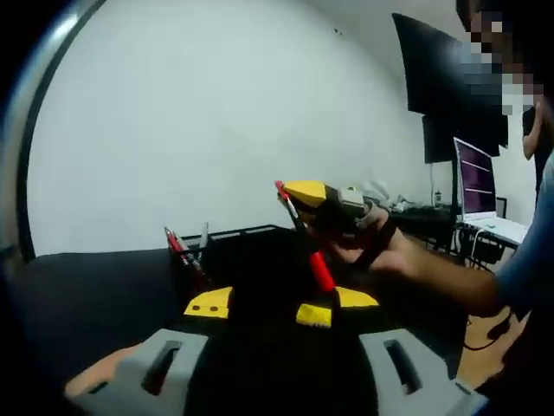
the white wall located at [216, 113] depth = 55 cm
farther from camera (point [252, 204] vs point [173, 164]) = point [252, 204]
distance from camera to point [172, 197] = 51 cm
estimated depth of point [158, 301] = 23 cm
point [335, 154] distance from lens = 93 cm
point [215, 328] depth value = 7 cm
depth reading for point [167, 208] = 50 cm
